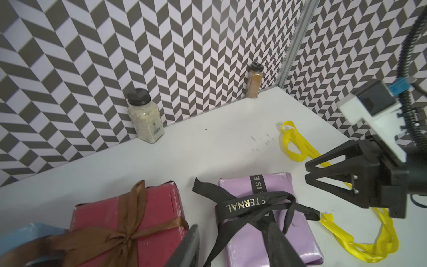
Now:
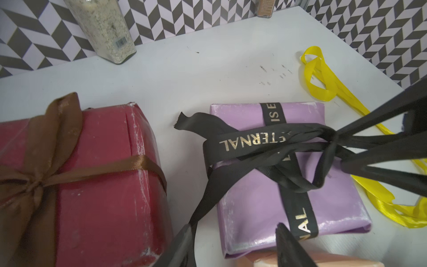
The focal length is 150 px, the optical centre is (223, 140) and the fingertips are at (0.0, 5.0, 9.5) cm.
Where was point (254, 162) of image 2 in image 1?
[246, 219]
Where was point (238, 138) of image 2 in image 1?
[236, 203]
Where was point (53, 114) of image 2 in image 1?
[134, 195]
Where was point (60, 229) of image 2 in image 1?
[140, 265]
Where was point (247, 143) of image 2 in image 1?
[242, 206]
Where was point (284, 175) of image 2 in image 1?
[264, 226]
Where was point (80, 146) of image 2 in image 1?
[146, 213]
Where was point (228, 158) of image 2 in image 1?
[231, 217]
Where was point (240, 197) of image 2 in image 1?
[239, 242]
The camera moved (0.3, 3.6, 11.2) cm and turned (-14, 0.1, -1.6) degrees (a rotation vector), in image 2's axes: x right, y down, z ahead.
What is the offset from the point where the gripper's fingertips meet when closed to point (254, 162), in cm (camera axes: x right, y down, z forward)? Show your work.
Match in image 1: (246, 219)
Lens distortion: small, but non-square pixels can throw off triangulation
Depth by eye ≈ 13.5 cm
Right of the camera = (x - centre x) · depth / focal length = (254 - 223) · 13.5 / 150 = 2.8 cm
Down from the camera = (y - centre y) · depth / focal length = (162 - 140) · 13.5 / 150 = 2.0 cm
Offset = (right, down, depth) - fingertips = (2.8, 2.0, 13.5) - (0.0, 5.0, 9.5) = (2.8, -3.0, 4.0) cm
Between the fingers? no
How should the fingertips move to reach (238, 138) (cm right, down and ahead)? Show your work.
Match in image 1: (236, 203)
Lens distortion: small, but non-square pixels can throw off triangulation
Depth by eye ≈ 14.7 cm
Right of the camera = (x - centre x) · depth / focal length = (238 - 223) · 14.7 / 150 = 1.5 cm
Down from the camera = (y - centre y) · depth / focal length = (138 - 140) · 14.7 / 150 = -0.2 cm
Offset = (right, down, depth) - fingertips = (1.5, -0.2, 14.7) - (0.0, 5.0, 9.5) = (1.5, -5.2, 5.2) cm
Between the fingers? no
